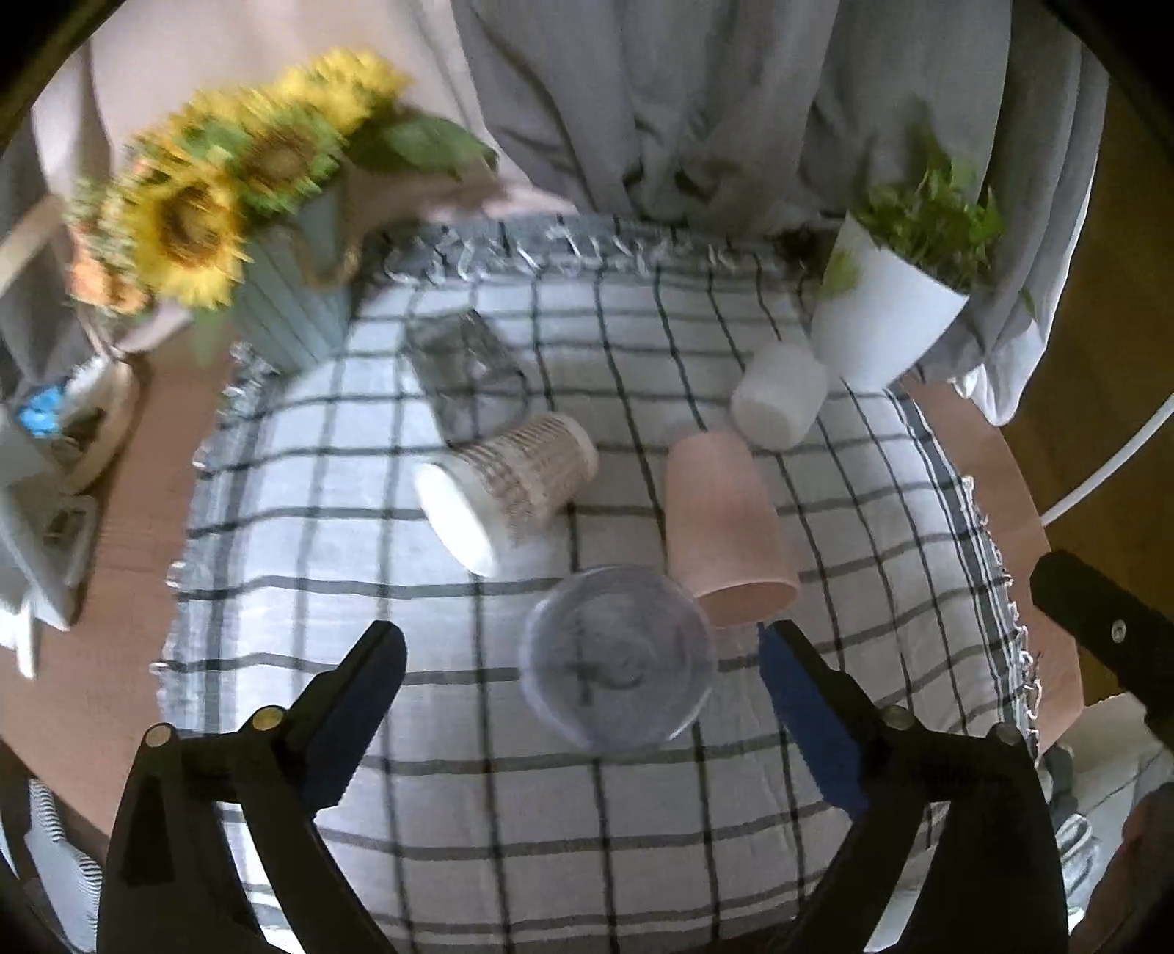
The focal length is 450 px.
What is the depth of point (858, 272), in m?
0.294
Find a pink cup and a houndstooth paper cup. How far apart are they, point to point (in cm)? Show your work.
Pink cup: pixel (727, 555), depth ≈ 21.7 cm
Houndstooth paper cup: pixel (486, 494), depth ≈ 22.3 cm
Gap across the image ≈ 12.4 cm
Depth gap = 22.3 - 21.7 = 0.6 cm
Straight-line distance = sqrt(gap across the image^2 + depth gap^2) = sqrt(12.4^2 + 0.6^2) = 12.4 cm
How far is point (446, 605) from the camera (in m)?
0.258
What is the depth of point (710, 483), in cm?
24.8
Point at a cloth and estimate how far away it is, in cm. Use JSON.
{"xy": [470, 829], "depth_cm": 19.5}
